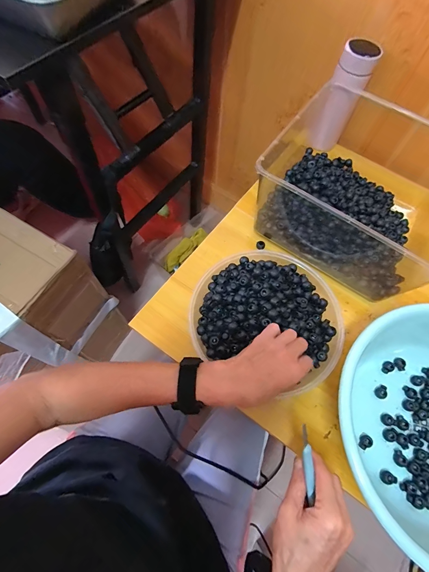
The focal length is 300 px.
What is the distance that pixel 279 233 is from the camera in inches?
19.64

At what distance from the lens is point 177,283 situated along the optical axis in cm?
50.7

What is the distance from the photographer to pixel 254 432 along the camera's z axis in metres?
0.47

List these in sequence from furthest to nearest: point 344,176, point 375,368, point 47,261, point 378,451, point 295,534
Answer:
point 344,176, point 47,261, point 375,368, point 378,451, point 295,534

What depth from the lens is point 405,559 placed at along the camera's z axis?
2.480 feet

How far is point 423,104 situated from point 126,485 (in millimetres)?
774

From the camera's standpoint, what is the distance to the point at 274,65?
659 millimetres

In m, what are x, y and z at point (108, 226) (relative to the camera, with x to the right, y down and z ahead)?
(-0.227, -0.129, 0.639)

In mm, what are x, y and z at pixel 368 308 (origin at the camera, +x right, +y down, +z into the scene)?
(264, 38, 510)

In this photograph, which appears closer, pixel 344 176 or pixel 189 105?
pixel 344 176

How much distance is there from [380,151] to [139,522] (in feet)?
2.56

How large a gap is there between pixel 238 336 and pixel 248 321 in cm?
2.6

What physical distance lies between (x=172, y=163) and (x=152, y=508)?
3.569 ft

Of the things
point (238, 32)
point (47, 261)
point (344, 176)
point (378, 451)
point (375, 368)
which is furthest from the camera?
point (238, 32)

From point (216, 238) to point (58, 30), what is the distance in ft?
1.13

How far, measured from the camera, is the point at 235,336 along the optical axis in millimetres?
427

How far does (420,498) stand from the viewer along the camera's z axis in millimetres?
382

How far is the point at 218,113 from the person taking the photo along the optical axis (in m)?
0.82

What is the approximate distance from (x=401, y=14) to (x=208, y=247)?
48.9 cm

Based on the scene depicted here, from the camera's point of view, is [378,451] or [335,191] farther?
[335,191]

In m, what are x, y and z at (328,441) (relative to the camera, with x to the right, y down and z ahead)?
(0.159, 0.216, 0.412)

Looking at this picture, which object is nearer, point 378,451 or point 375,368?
point 378,451

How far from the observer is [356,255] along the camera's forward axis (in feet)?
1.69
